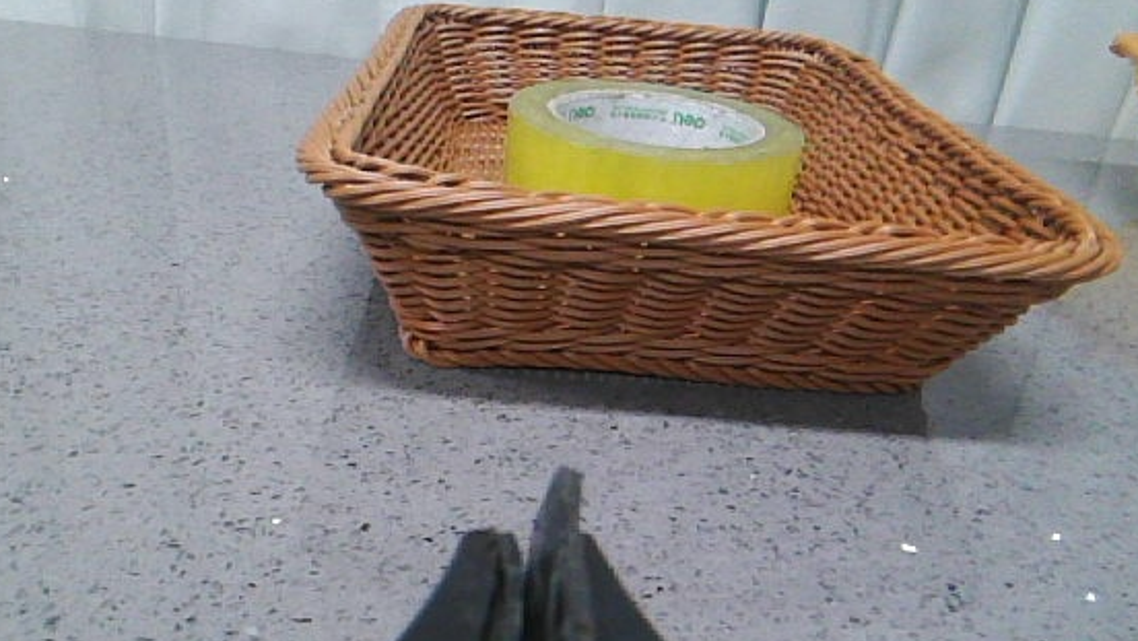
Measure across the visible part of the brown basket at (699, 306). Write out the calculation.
Physical size ≈ 23.2 cm
Edges: (309, 176), (1105, 228)
Size in the image = sqrt((1105 - 309)^2 + (228 - 176)^2) = 798 px
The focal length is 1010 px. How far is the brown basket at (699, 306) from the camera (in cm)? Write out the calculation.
Distance from the camera = focal length * physical size / size in the image = 1010 * 23.2 / 798 = 29.4 cm
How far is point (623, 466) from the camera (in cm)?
28.0
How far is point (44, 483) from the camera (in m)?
0.246
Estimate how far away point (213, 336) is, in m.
0.324
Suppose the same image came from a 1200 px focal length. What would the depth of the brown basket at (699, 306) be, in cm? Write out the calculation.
Distance from the camera = focal length * physical size / size in the image = 1200 * 23.2 / 798 = 34.9 cm
